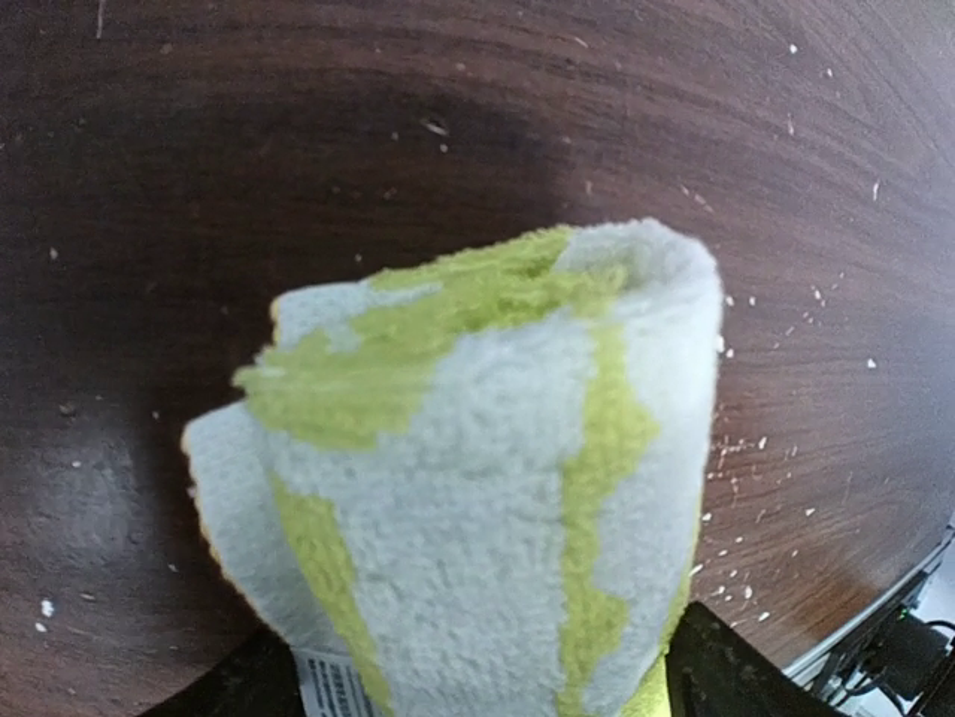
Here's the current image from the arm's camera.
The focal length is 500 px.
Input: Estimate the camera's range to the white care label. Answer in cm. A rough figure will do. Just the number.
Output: 7
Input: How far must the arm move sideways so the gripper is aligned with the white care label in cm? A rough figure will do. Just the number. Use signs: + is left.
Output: 3
